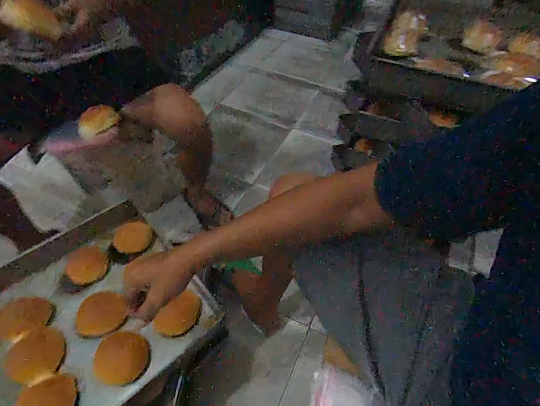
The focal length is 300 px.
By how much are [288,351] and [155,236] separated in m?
0.474

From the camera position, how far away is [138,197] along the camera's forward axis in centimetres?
80.7

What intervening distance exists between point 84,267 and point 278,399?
1.911ft

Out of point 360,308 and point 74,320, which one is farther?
point 74,320

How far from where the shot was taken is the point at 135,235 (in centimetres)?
76.1

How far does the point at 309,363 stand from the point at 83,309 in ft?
1.867

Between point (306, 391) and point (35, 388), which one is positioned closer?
point (35, 388)

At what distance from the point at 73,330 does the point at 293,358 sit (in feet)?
1.774

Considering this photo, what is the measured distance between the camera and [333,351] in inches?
19.26

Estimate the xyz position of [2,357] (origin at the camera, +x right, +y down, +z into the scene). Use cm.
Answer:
(-53.9, 31.1, 62.1)

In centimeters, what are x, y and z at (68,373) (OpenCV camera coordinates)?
(-41.1, 34.9, 62.6)

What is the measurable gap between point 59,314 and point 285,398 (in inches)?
22.52

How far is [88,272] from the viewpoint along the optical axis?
73.2 cm

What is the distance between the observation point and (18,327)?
0.652 metres

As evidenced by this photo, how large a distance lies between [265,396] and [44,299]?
22.66 inches

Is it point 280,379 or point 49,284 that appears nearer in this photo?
point 49,284

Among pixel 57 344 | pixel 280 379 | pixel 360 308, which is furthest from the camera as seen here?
pixel 280 379

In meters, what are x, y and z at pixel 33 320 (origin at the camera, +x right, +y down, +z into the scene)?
(-0.513, 0.255, 0.666)

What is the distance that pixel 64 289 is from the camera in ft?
2.334

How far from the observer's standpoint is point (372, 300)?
0.429m

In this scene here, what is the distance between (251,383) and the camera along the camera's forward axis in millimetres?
795

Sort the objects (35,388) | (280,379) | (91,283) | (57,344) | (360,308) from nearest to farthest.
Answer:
1. (360,308)
2. (35,388)
3. (57,344)
4. (91,283)
5. (280,379)

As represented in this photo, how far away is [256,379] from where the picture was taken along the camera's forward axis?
801 mm
